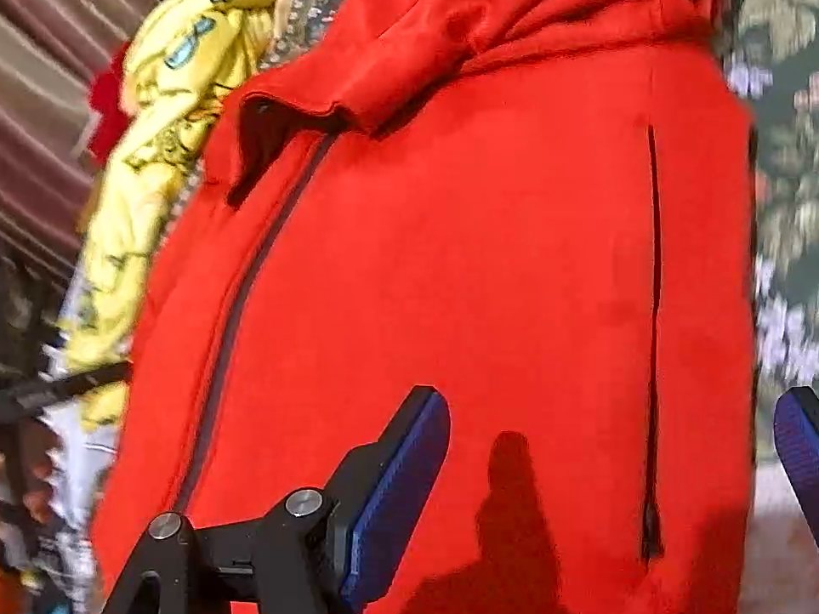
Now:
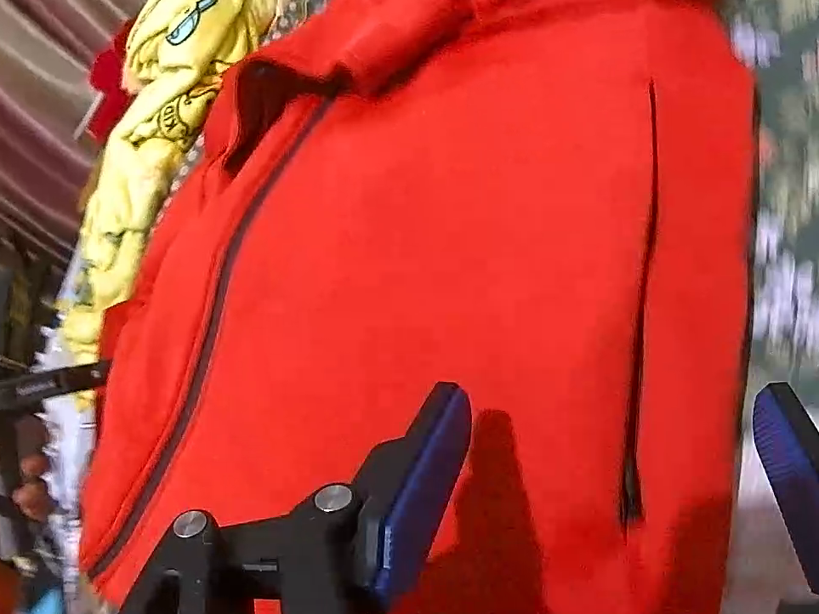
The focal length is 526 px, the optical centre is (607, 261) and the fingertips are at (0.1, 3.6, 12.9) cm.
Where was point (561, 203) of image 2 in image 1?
[566, 249]
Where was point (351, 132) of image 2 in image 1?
[354, 169]
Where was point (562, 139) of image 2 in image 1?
[564, 184]
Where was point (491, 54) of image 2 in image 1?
[490, 92]
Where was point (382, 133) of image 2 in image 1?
[384, 170]
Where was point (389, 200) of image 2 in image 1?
[394, 236]
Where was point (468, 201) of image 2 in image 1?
[476, 246]
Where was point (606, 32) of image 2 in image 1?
[603, 73]
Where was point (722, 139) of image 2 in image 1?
[720, 183]
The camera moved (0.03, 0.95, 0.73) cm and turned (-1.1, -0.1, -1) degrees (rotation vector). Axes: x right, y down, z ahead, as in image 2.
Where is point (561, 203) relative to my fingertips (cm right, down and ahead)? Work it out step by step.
Match in image 1: (566, 249)
Lens distortion: small
Corrected for the turn = (566, 249) rotated by (1.1, 0.1, 1) degrees = (567, 238)
Shift in y = 238 − 203 = 35 px
Pixels from centre = 238 − 261 = -23 px
Depth = (focal length × move down − pixels from centre × move ahead) ÷ shift = (526 × 0.95 − (-23) × 0.73) ÷ 35 = (499.7 − (-16.79)) ÷ 35 = 516.49 ÷ 35 = 14.8 cm
Right of the camera = (x − centre x) × depth ÷ focal length = (561 − 607) × 14.8 ÷ 526 = -1.3 cm
Down from the camera = (y − centre y) × depth ÷ focal length = (203 − 261) × 14.8 ÷ 526 = -1.6 cm
From the fingertips = (right, down, depth) − fingertips = (-1.3, -1.6, 14.8) − (0.1, 3.6, 12.9) = (-1.4, -5.2, 1.9) cm
Between the fingers? no
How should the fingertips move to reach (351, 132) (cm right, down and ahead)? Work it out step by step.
Match in image 1: (354, 169)
Lens distortion: too large to triangulate
Estimated depth ≈ 20.2 cm
Right of the camera ≈ -11.0 cm
Down from the camera ≈ -5.6 cm
From the fingertips = (right, down, depth) − fingertips = (-11.0, -5.6, 20.2) − (0.1, 3.6, 12.9) = (-11.1, -9.2, 7.3) cm
Between the fingers? no
